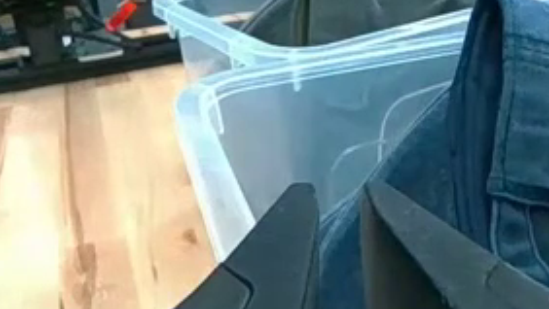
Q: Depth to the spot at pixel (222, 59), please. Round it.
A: Roughly 32 cm.
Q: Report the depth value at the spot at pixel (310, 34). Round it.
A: Roughly 43 cm.
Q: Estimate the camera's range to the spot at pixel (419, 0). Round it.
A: Roughly 44 cm.
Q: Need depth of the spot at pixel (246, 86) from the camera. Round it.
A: Roughly 26 cm.
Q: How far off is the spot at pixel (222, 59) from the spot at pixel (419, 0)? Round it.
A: Roughly 18 cm.
